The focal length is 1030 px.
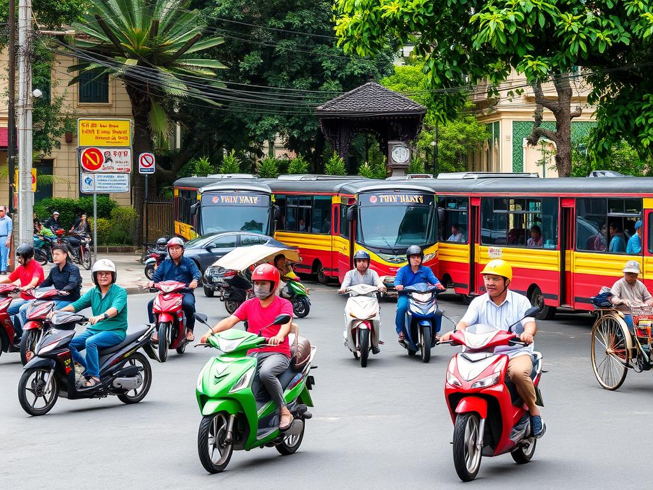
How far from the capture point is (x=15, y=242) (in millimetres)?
26189

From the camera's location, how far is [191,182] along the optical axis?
108ft

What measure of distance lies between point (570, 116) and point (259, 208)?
475 inches

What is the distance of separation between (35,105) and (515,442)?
35.1 meters

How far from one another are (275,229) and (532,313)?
20.9 m

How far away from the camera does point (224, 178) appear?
31.9 m

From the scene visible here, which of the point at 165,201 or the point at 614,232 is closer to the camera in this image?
the point at 614,232

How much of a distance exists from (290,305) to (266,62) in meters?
35.1

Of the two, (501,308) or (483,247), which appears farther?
(483,247)

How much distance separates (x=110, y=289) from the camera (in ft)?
35.2

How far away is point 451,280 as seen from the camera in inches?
950

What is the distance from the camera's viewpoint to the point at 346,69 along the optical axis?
42.2 meters

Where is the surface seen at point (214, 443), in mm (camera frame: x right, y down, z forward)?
(-838, 1489, 7719)

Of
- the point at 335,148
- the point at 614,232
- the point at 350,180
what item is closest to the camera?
the point at 614,232

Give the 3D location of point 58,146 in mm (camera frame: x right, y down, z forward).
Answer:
(-10397, -3831, 40220)

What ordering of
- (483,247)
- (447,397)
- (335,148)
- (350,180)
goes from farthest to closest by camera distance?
1. (335,148)
2. (350,180)
3. (483,247)
4. (447,397)

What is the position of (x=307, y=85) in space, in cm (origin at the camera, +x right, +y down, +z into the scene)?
(-77, -651, 4204)

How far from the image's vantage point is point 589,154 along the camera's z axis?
22.7 m

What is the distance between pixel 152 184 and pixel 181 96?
18.4 feet

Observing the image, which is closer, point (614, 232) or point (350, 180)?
point (614, 232)

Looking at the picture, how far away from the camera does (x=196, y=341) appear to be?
16739 mm

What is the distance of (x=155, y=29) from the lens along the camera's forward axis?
38.1 meters

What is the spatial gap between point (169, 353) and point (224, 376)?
25.1 feet
